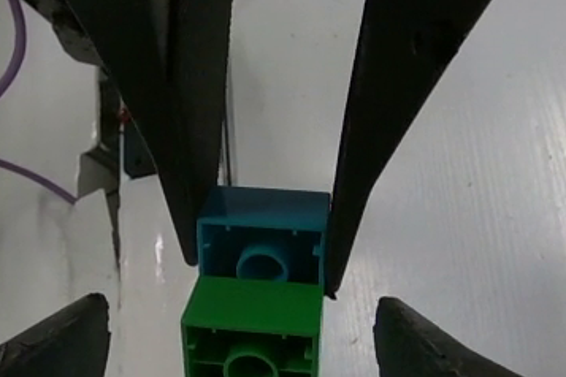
sideways offset the block at (257, 233) vs gripper
Reply in plain English. Answer: 0.4 centimetres to the right.
how far is the green lego brick at (251, 331) away from the gripper tips
Reply in plain English. Answer: Around 1.1 centimetres to the green lego brick at (251, 331).
